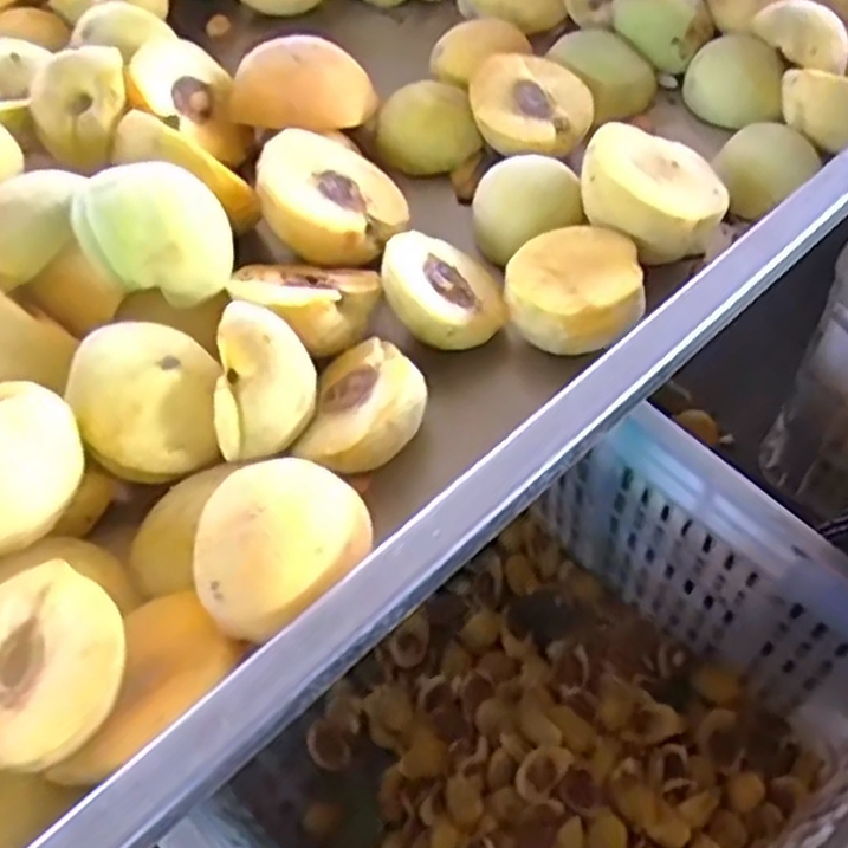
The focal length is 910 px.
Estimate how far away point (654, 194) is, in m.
0.440
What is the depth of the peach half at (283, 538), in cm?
33.3
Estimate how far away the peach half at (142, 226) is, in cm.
39.3
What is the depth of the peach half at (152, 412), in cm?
35.9
